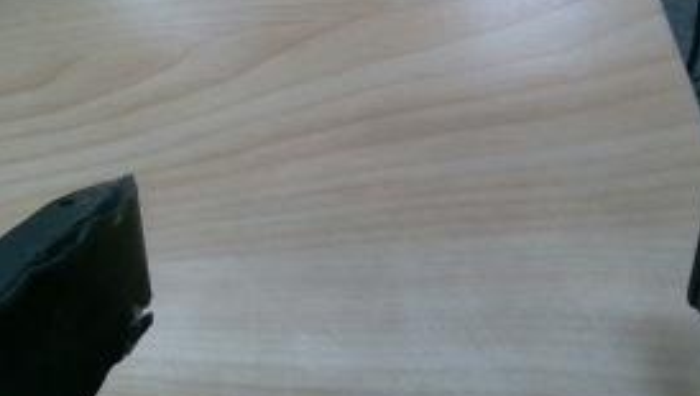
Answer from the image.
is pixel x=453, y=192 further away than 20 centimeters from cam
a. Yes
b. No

b. No

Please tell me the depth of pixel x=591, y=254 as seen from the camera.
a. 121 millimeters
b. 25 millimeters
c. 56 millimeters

a. 121 millimeters

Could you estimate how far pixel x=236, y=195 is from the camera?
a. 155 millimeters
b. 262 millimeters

a. 155 millimeters

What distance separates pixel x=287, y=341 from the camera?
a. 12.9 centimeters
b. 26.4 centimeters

a. 12.9 centimeters

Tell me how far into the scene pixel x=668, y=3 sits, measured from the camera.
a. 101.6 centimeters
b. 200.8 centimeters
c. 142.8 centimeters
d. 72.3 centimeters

a. 101.6 centimeters

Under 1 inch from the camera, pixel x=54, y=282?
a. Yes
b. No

b. No

